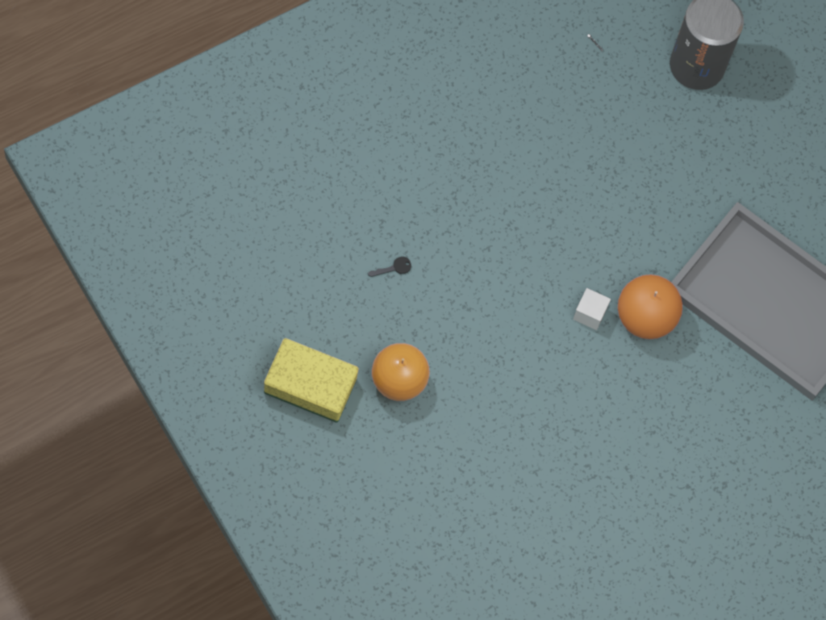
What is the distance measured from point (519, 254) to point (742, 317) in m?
0.261

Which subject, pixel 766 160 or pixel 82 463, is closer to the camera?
pixel 766 160

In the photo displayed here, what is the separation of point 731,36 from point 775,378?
0.386 m

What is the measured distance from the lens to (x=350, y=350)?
9.523 ft

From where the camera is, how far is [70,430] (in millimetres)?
3723

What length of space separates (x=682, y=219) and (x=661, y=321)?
16.2 centimetres

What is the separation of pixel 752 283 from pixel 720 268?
0.040m

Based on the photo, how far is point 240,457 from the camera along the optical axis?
9.344 ft

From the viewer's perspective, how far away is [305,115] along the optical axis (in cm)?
300.5

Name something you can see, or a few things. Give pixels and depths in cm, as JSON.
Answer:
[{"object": "sponge", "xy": [310, 380], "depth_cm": 284.9}, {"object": "can", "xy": [706, 43], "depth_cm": 294.3}]

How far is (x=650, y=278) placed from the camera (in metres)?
2.895

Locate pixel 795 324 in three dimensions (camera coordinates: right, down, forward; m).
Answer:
(0.431, 0.016, 2.950)

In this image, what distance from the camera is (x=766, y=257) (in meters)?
2.977

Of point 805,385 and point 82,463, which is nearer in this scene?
point 805,385

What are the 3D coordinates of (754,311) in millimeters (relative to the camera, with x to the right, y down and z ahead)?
(385, 1, 2952)

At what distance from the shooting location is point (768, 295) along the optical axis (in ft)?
9.711

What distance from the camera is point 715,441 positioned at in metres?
2.894
